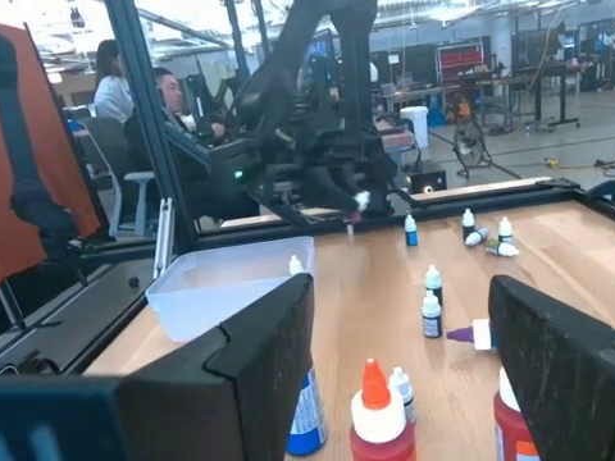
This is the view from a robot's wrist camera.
If a caption for this image read 'the tiny white bottle at pixel (432, 311) is on the left, the blue bottle at pixel (306, 436) is on the right', would the caption contain an error?
A: no
B: yes
B
If a text caption were centered exactly between the blue bottle at pixel (306, 436) and the tiny white bottle at pixel (432, 311), on which side of the caption would the blue bottle at pixel (306, 436) be: left or right?
A: left
B: right
A
